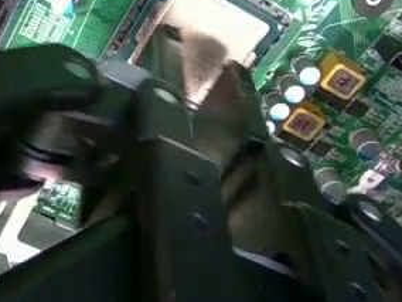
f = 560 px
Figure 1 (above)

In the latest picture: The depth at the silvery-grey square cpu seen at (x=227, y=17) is 160 mm.
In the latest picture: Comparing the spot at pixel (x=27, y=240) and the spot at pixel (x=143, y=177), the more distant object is the spot at pixel (x=27, y=240).
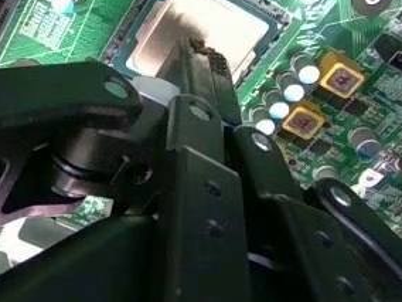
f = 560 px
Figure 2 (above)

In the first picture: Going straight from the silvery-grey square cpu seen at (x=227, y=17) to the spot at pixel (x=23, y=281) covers 111 mm.
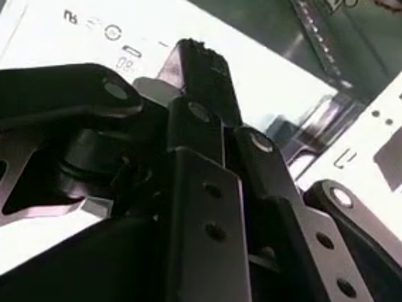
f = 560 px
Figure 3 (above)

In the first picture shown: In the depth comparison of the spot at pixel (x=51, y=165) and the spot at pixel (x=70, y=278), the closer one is the spot at pixel (x=70, y=278).
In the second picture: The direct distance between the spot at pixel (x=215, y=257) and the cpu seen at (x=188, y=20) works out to 96 mm.
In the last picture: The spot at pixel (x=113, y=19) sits 211 mm from the camera.
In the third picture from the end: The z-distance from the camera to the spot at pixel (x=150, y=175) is 89 mm.
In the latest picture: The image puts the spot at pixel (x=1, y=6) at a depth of 333 mm.
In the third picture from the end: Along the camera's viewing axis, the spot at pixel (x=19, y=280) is 67 mm out.
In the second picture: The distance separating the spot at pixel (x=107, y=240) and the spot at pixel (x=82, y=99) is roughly 33 mm.
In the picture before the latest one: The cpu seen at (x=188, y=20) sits 159 mm from the camera.
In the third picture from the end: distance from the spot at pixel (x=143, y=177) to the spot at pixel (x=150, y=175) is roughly 2 mm
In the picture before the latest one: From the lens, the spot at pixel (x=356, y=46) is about 175 mm away.
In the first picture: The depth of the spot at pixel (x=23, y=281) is 67 mm.
